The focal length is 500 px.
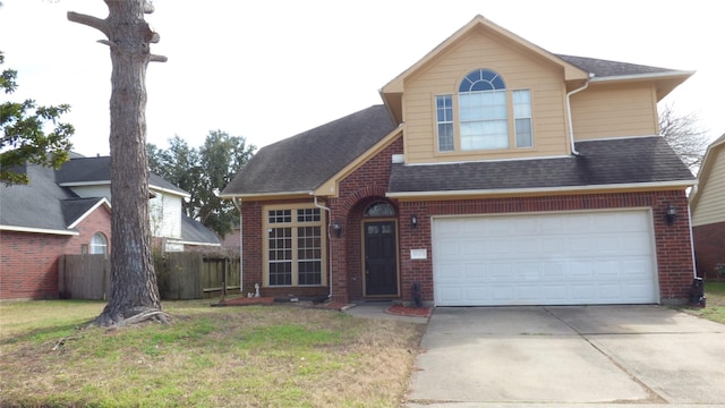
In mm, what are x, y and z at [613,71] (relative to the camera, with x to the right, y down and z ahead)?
(6262, -3294, 12594)

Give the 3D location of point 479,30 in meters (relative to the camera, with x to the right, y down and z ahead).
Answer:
(2.90, -4.30, 12.47)

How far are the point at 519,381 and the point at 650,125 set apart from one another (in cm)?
950

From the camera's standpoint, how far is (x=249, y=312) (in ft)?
34.7

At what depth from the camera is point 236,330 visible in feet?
27.0

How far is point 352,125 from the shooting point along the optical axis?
60.5 feet

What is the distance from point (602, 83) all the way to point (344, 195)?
6963 millimetres

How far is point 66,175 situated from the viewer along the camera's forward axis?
944 inches

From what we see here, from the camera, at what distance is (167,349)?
6859 millimetres

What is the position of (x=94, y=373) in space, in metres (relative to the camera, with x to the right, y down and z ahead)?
(-3.08, 1.94, 5.79)

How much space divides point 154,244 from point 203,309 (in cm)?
1139

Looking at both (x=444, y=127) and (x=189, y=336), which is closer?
(x=189, y=336)

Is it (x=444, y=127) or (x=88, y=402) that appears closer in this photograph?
(x=88, y=402)

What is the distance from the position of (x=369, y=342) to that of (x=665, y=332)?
4.85 m

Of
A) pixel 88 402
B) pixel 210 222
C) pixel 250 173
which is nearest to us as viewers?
pixel 88 402

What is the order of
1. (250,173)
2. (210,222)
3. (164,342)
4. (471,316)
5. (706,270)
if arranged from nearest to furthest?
(164,342)
(471,316)
(250,173)
(706,270)
(210,222)

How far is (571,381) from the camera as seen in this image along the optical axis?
571 cm

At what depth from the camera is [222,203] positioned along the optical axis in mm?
43969

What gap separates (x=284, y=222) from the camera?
49.8 ft

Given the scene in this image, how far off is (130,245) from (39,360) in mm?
2770

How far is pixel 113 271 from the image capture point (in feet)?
29.1

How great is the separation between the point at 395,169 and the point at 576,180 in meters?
4.11

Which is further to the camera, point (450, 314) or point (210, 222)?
point (210, 222)
